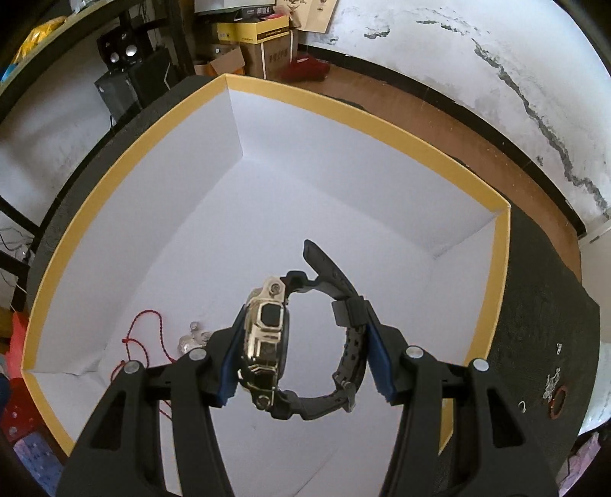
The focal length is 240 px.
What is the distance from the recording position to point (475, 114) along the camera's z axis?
915 millimetres

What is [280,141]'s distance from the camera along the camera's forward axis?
18.8 centimetres

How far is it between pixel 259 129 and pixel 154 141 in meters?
0.094

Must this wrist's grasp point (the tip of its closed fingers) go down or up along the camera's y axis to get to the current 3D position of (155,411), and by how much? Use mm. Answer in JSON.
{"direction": "down", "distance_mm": 20}

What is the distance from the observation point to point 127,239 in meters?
0.148

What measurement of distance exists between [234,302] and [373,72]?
147.8 cm

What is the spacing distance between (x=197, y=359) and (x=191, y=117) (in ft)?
0.552

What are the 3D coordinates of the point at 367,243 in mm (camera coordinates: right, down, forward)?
(55, -6, 208)

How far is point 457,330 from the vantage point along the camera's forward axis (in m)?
0.115

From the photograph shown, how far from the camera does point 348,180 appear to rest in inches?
7.36

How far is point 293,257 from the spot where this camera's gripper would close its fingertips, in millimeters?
79

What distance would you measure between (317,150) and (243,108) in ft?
0.252

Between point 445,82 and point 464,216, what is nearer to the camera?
point 464,216

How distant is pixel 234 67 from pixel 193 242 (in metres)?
0.986

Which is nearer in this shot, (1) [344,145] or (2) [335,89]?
(1) [344,145]

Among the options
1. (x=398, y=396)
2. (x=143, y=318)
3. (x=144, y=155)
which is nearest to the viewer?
(x=398, y=396)

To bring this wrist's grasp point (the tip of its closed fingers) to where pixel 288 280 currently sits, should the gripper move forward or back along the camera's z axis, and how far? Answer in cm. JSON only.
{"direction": "back", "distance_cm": 3.8}

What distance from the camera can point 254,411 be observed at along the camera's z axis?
153 mm

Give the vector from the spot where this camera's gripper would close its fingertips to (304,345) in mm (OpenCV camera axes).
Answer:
(-3, 38, 47)

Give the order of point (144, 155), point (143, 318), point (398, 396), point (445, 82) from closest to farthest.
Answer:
point (398, 396) → point (144, 155) → point (143, 318) → point (445, 82)

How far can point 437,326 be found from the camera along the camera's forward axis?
142 millimetres

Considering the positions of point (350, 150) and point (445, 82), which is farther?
point (445, 82)

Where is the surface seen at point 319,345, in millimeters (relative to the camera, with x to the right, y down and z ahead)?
(10, 76, 176)

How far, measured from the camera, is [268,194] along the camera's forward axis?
0.727ft

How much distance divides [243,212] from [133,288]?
0.437 ft

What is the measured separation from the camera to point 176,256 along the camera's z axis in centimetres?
19.5

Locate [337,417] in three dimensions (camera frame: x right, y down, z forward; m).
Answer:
(0.025, 0.136, 0.155)
